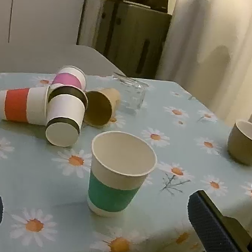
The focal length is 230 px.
What's the end-to-end length of the teal-banded paper cup at pixel (119,175) in cm? Answer: 9.7 cm
Say which is more distant from the camera: the teal-banded paper cup at pixel (119,175) or the red-banded cup at pixel (22,110). Answer: the red-banded cup
Quick one: is the teal-banded paper cup at pixel (119,175) under 4 cm wide? Write 1 for yes and 0 for no. Answer: 0
